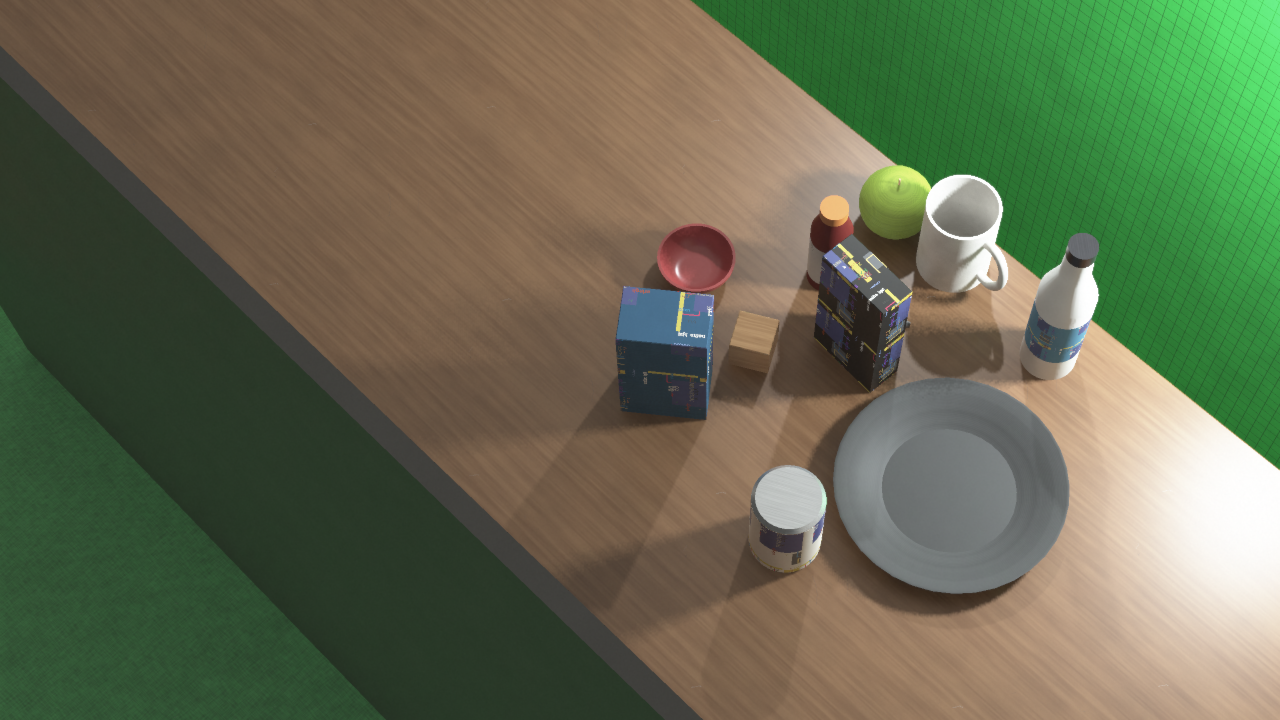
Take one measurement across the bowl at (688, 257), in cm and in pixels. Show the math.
Actual span: about 8.5 cm
Edges: (657, 253), (734, 263)
Apparent span = sqrt((734 - 657)^2 + (263 - 253)^2) = 78 px
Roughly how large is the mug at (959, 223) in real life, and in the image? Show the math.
Actual span: about 12.8 cm
Edges: (957, 175), (963, 291)
Apparent span = sqrt((963 - 957)^2 + (291 - 175)^2) = 116 px
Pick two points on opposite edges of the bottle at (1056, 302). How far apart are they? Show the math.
Actual span: about 5.7 cm
Edges: (1036, 296), (1091, 315)
Apparent span = sqrt((1091 - 1036)^2 + (315 - 296)^2) = 58 px
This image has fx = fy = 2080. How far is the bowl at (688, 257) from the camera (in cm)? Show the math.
Depth = focal length * actual span / apparent span = 2080 * 8.5 / 78 = 226.7 cm
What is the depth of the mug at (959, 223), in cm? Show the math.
Depth = focal length * actual span / apparent span = 2080 * 12.8 / 116 = 229.5 cm
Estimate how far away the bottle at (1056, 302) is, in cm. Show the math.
Depth = focal length * actual span / apparent span = 2080 * 5.7 / 58 = 204.4 cm
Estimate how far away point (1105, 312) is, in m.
2.862
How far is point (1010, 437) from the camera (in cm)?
217.3
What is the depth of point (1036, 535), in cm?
211.7
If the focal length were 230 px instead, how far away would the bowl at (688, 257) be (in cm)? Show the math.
Depth = focal length * actual span / apparent span = 230 * 8.5 / 78 = 25.1 cm
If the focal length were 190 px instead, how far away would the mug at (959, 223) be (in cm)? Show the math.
Depth = focal length * actual span / apparent span = 190 * 12.8 / 116 = 21.0 cm
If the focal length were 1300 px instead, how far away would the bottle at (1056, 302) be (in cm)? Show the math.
Depth = focal length * actual span / apparent span = 1300 * 5.7 / 58 = 127.8 cm
